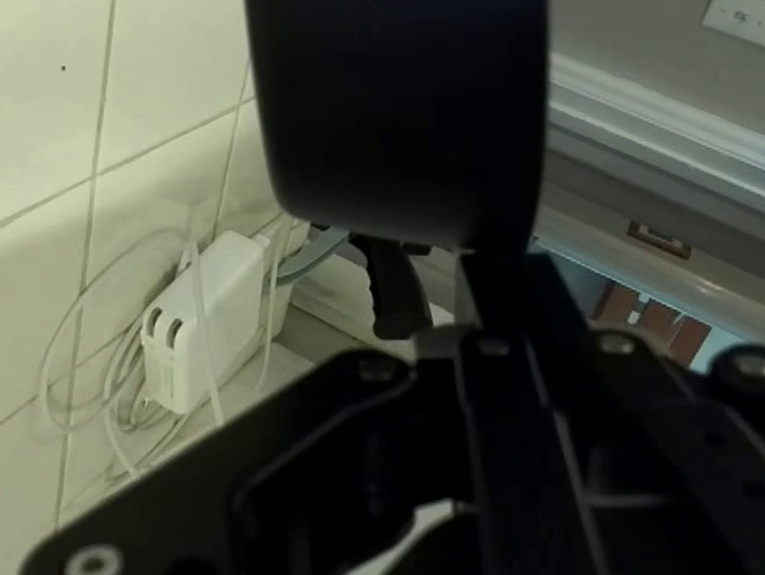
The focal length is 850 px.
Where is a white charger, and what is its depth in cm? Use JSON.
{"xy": [232, 259], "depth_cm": 49.9}
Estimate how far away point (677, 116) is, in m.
1.460
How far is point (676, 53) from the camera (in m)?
1.446
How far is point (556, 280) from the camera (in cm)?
15.2
